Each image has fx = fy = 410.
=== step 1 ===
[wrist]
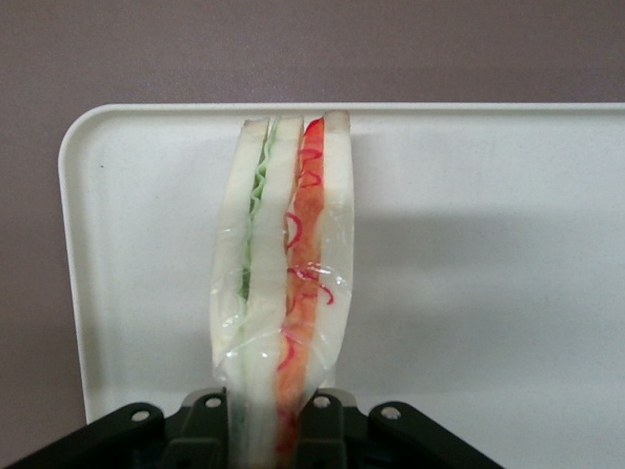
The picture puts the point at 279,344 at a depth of 128 mm.
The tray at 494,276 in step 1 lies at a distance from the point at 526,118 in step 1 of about 87 mm.
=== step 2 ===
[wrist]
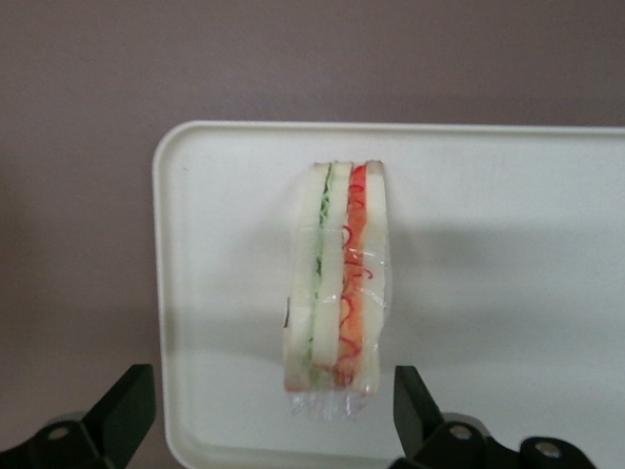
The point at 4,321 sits 320 mm from the camera.
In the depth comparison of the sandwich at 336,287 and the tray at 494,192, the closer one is the sandwich.
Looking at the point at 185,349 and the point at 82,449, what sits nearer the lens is the point at 82,449.
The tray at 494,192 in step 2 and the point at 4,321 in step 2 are 382 mm apart.
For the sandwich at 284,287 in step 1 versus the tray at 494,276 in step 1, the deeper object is the tray.
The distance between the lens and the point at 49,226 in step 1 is 236 mm.
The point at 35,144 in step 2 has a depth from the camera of 295 mm.
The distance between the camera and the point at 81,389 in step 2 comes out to 325 mm.
